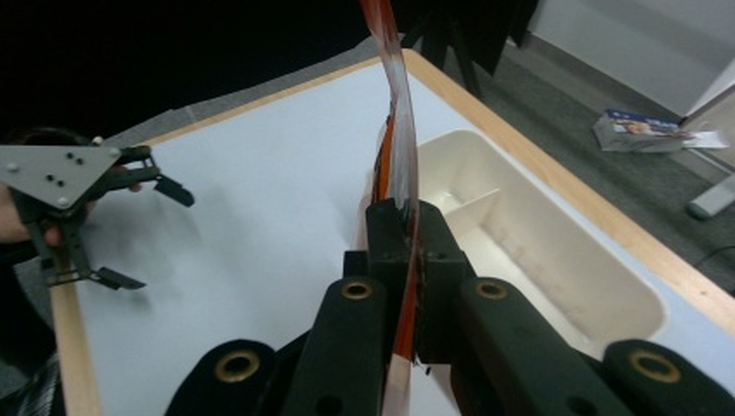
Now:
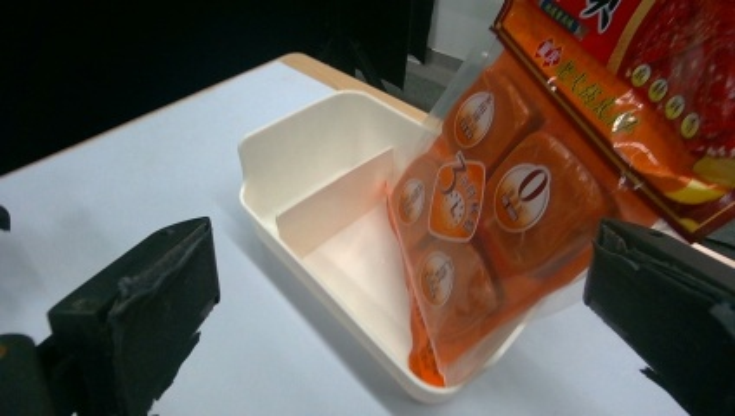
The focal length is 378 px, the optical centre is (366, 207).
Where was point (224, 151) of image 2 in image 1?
[338, 149]
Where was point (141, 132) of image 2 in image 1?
[268, 117]
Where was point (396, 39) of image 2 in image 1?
[497, 22]
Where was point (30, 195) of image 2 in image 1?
[182, 162]
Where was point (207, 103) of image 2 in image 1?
[325, 95]
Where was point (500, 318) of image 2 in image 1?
hidden
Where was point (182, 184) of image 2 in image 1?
[302, 176]
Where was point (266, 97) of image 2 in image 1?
[377, 99]
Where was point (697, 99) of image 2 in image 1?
out of view
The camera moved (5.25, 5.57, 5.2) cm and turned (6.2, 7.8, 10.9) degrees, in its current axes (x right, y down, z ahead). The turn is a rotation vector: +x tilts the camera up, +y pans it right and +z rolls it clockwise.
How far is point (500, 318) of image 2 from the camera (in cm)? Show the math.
Match in image 1: hidden, so can't triangulate
Depth by eye ~ 20.6 cm
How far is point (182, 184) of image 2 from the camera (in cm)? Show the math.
Match in image 1: (302, 176)
Lens distortion: small
With the camera's turn undone = (302, 176) rotated by (-6.2, -7.8, -10.9) degrees = (247, 235)
Disparity in x = 247 - 182 = 65 px
Pixels from centre = 247 - 366 = -119 px
Depth = (focal length * move right - pixels from centre * move ahead) / disparity = (378 * 5.25 - (-119) * 5.2) / 65 = (1984.5 - (-618.8)) / 65 = 2603.3 / 65 = 40.1 cm
